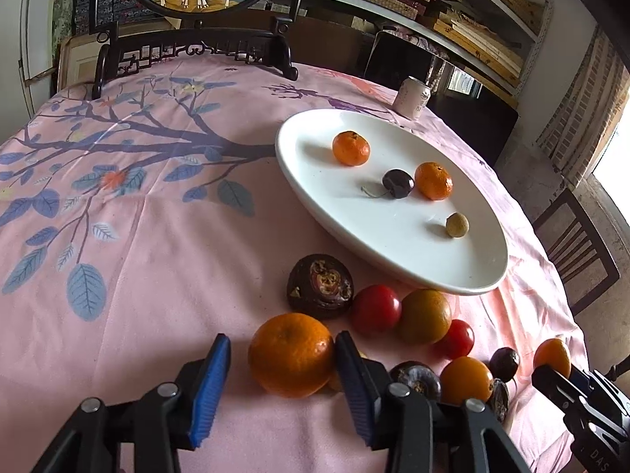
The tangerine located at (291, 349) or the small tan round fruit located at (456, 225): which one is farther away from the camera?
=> small tan round fruit
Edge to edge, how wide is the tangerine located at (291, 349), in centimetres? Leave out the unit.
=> 3.7
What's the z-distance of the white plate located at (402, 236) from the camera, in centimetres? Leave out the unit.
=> 20.7
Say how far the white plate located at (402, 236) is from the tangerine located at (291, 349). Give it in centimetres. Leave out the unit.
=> 15.3
